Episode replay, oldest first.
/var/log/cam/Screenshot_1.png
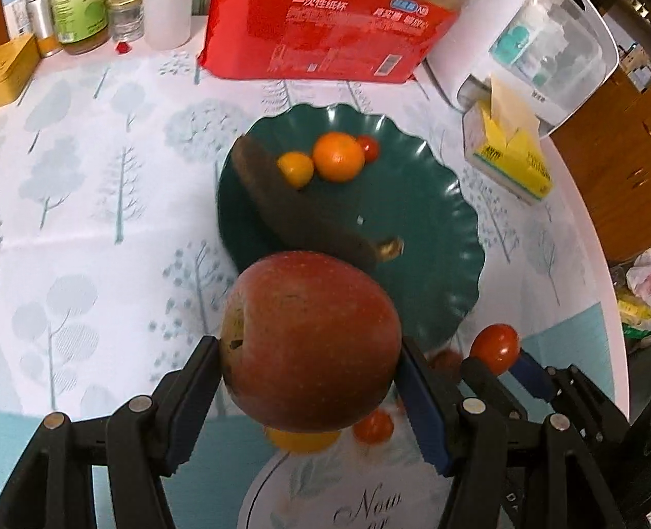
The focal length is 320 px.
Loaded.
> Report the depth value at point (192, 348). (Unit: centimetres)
19.7 centimeters
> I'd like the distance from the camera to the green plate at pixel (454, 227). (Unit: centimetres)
29.5 centimeters
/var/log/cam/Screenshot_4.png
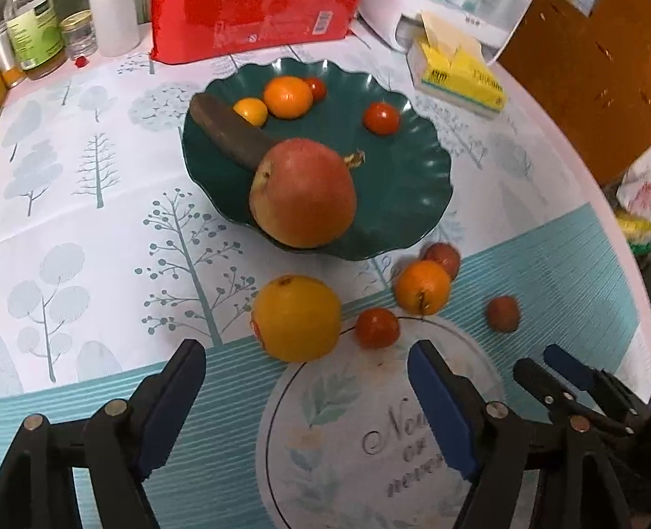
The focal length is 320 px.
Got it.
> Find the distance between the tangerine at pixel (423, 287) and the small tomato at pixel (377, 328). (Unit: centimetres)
4.1 centimeters
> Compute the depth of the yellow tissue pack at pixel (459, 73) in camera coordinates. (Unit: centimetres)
33.6 centimeters
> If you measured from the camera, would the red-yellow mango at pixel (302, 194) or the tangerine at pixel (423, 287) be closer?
the red-yellow mango
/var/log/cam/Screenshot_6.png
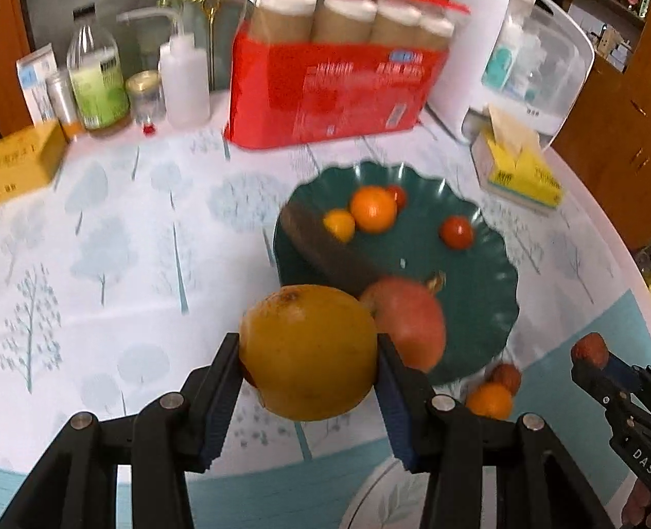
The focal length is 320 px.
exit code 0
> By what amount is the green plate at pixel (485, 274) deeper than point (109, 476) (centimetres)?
24.6 centimeters
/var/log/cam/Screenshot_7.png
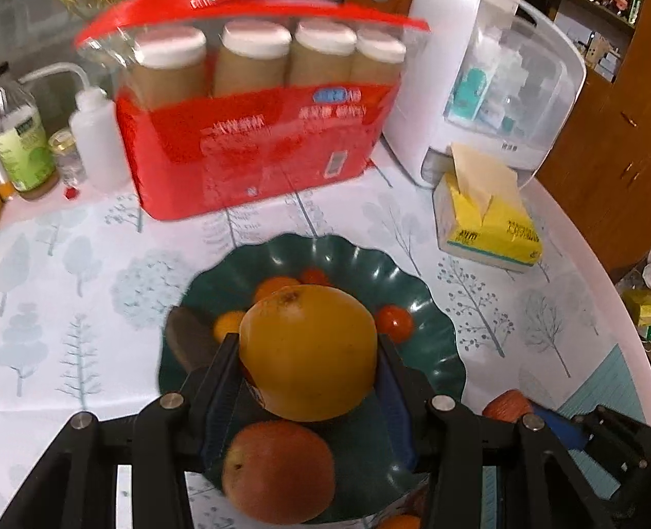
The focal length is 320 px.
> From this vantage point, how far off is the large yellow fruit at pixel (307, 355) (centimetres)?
9.3 centimeters
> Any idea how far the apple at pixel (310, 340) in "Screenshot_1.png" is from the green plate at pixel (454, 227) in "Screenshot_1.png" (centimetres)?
25.5 centimeters
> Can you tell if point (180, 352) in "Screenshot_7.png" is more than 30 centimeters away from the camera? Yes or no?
no
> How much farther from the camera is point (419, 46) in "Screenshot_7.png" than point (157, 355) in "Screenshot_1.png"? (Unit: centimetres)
10.8 centimeters
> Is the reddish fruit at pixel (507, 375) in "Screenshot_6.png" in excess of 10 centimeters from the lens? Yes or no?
yes
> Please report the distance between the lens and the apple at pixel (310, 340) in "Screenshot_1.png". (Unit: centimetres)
8.4 centimeters
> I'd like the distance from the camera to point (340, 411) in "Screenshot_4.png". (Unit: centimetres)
19.2 centimeters
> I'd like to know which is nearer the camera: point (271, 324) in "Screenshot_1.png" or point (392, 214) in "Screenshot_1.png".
point (271, 324) in "Screenshot_1.png"
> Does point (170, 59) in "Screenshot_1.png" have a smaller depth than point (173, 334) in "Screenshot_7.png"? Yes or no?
no
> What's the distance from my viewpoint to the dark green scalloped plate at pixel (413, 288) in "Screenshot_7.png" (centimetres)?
28.7 centimeters
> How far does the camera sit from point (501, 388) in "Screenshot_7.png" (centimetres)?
26.3 centimeters
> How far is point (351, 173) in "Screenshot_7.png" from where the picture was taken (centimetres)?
38.7 centimeters
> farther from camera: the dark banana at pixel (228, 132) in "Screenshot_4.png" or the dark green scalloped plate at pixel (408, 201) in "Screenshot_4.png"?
the dark green scalloped plate
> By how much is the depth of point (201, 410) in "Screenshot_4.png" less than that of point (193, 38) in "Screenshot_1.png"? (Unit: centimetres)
13.8 centimeters
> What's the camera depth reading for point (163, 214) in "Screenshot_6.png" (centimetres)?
28.6 centimeters
